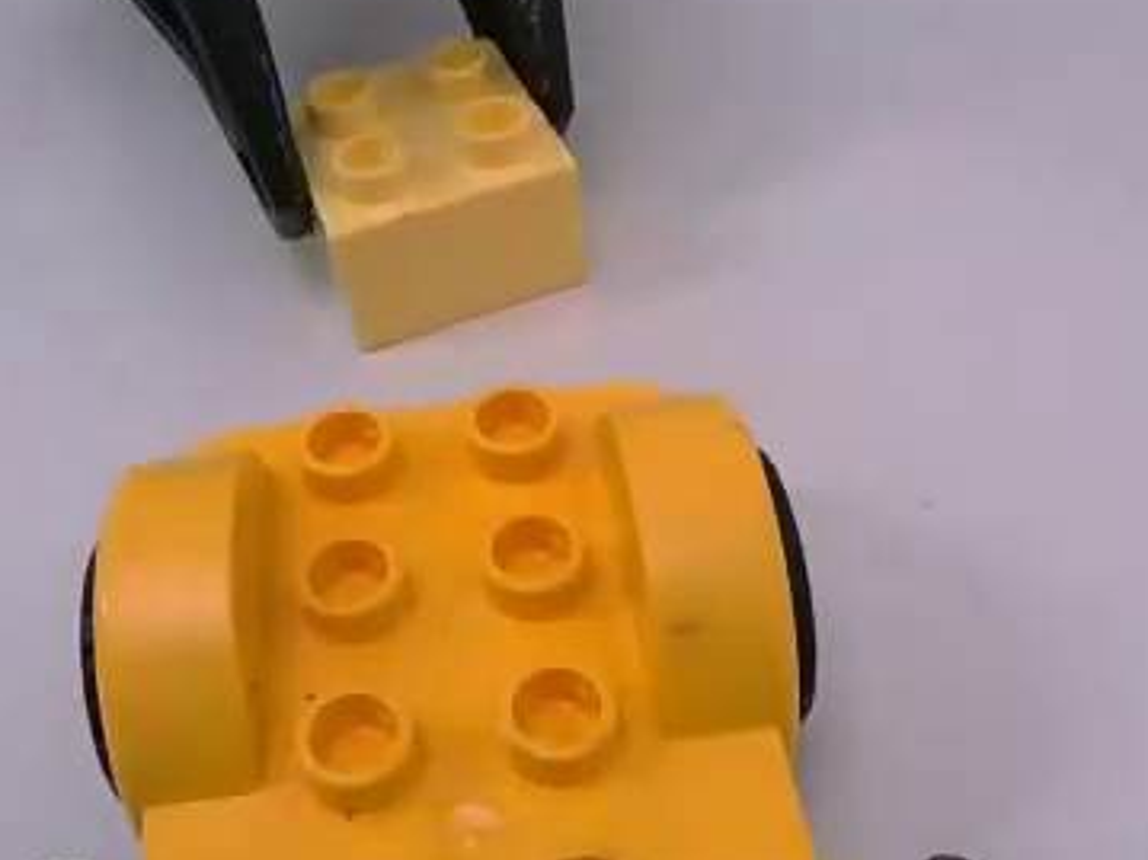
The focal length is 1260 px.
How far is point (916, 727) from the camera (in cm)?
12.2
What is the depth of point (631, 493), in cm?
10.3
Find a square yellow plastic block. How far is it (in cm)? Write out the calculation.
Pixel: (446, 177)
Endpoints: (319, 220), (565, 150)
Size in pixels = √((565 - 319)² + (220 - 150)²) = 256 px
Real size ≈ 3.2 cm
Distance = focal length × real size / size in pixels = 1260 × 3.2 / 256 = 15.8 cm
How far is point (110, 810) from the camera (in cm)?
12.7
